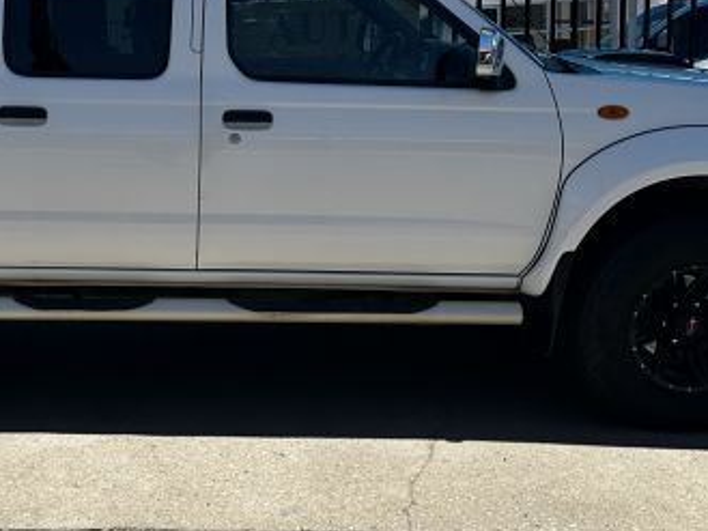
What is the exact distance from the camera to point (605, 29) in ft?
72.5

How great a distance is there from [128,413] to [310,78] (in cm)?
169

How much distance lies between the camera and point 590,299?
519 cm

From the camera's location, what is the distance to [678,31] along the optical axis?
1710 cm

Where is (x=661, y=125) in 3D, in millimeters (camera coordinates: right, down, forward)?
(1207, -563, 5107)

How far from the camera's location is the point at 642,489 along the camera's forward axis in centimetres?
480

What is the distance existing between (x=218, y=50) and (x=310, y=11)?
42 cm

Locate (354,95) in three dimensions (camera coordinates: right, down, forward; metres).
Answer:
(-0.01, -0.68, 4.94)

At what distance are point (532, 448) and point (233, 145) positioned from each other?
1733mm

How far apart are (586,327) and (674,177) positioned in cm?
70

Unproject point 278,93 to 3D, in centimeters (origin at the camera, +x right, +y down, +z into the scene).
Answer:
(-30, -69, 490)

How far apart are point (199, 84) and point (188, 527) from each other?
1748mm

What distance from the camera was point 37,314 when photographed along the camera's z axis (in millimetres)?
4932

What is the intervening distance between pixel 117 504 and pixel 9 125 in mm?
1547

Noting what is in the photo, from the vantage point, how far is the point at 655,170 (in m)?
5.05

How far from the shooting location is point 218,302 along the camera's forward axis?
5045mm

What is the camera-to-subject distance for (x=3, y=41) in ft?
15.7

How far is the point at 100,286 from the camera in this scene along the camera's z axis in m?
5.04
